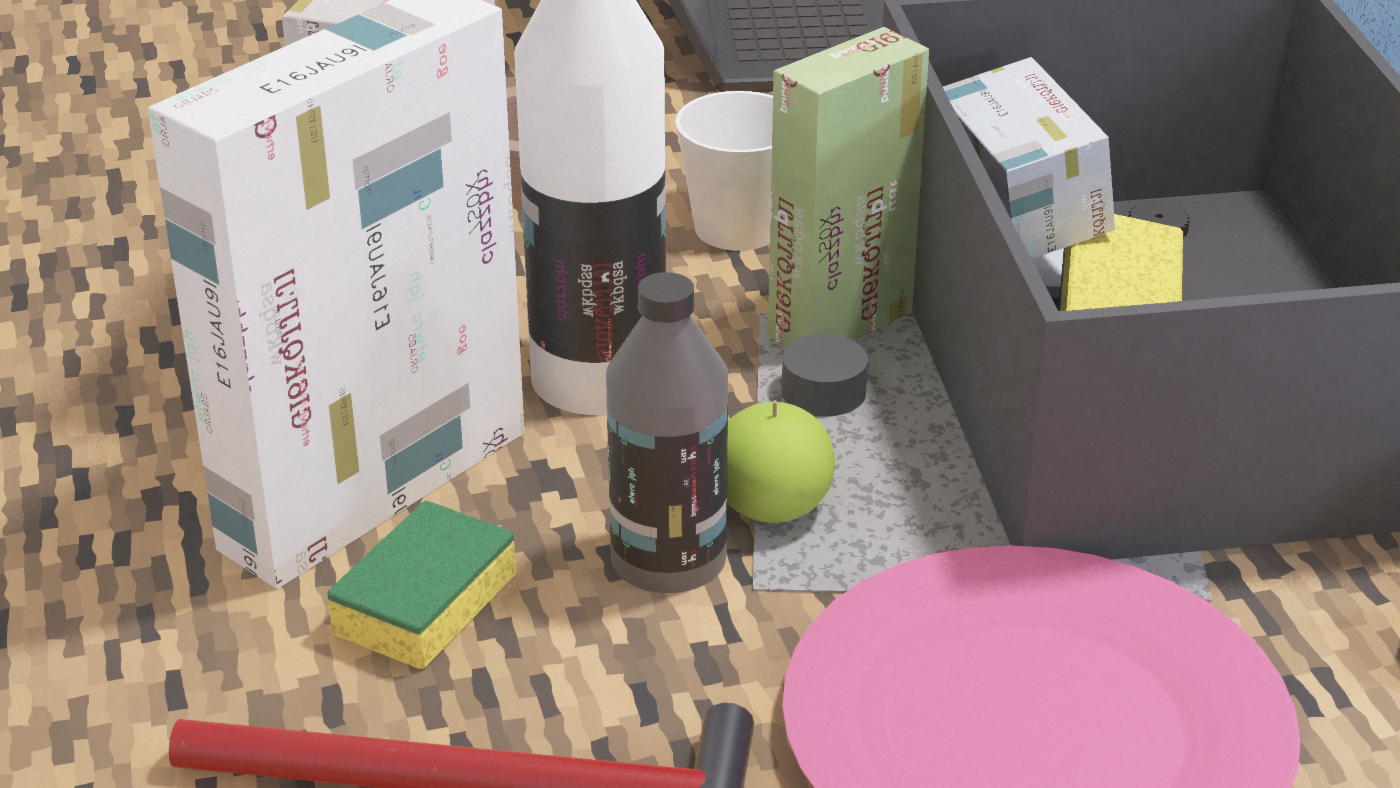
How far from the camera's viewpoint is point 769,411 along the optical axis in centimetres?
132.5

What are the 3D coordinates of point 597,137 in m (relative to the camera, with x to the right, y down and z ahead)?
(-0.060, -0.149, 1.326)

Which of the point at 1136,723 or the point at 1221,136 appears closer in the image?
the point at 1136,723

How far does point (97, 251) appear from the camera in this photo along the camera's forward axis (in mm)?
1601

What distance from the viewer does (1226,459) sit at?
4.230 feet

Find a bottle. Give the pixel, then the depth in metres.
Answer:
[667, 445], 1.237 metres

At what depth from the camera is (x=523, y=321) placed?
1.53m

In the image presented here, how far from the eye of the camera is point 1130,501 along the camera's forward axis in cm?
129.6

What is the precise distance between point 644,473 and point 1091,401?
0.25m

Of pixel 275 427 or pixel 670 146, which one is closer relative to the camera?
pixel 275 427

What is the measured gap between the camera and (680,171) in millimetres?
1694

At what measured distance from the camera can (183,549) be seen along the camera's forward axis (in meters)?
1.33

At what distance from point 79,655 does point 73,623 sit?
28mm

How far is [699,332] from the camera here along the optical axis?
4.048 ft

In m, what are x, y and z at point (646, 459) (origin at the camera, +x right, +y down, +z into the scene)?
(-0.029, 0.036, 1.245)

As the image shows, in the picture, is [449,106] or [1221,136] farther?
[1221,136]

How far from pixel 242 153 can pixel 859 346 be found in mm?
459

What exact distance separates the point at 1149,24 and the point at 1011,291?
14.78 inches
